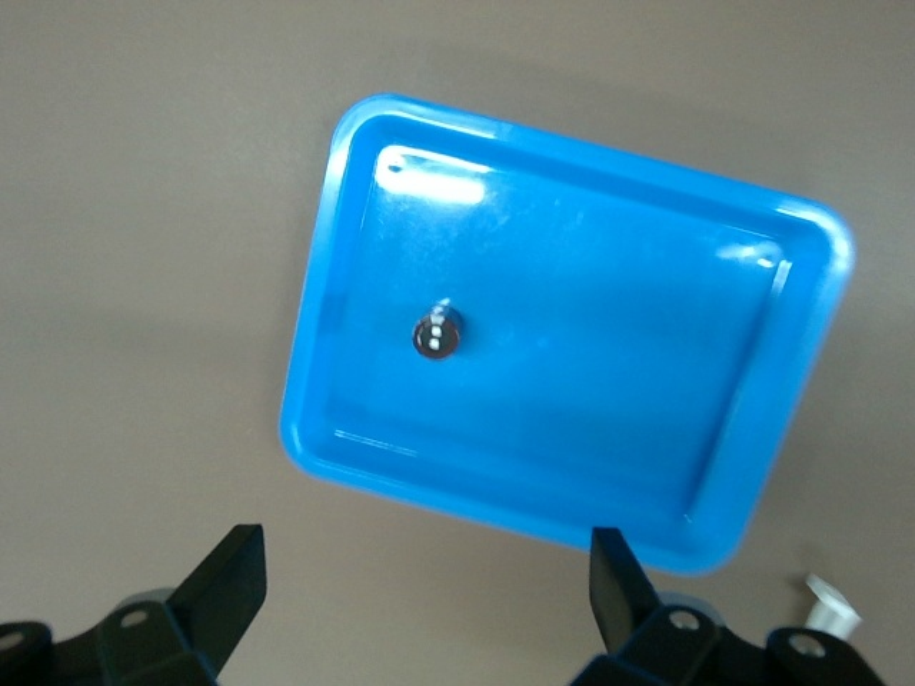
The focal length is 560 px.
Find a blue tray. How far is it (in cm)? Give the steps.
Location: (636, 306)
Endpoints: (308, 274), (797, 400)
Span in pixels = sqrt((797 - 308)^2 + (400 - 274)^2) = 505 px
Actual span ≈ 33.2 cm
Distance from the camera = focal length * actual span / span in pixels = 560 * 33.2 / 505 = 36.8 cm
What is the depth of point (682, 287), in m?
0.38
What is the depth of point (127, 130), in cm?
38.2
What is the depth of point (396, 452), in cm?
41.8
